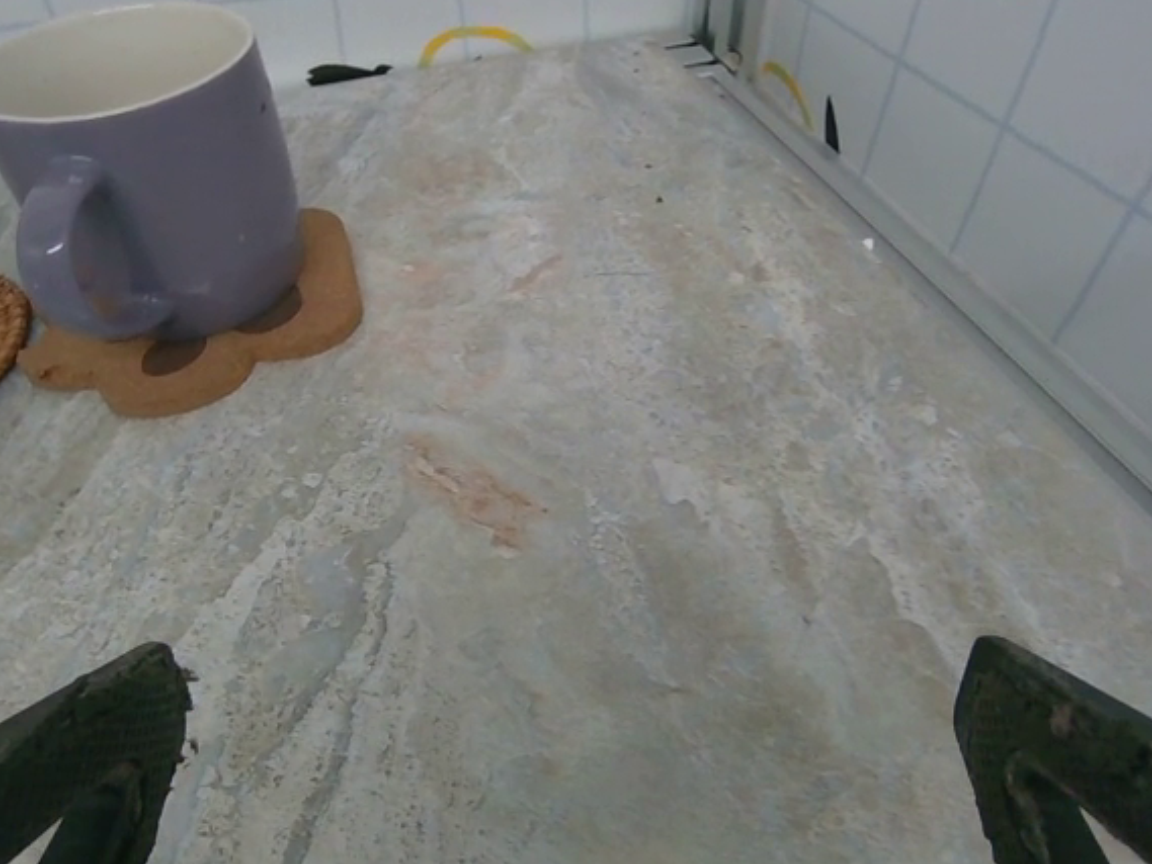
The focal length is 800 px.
If the picture stays fixed, which way must the frame move to put the purple cup in the centre, left or right?

left

With pixel columns counted from the left edge, is the centre column minus the purple cup's column negative or positive?

positive

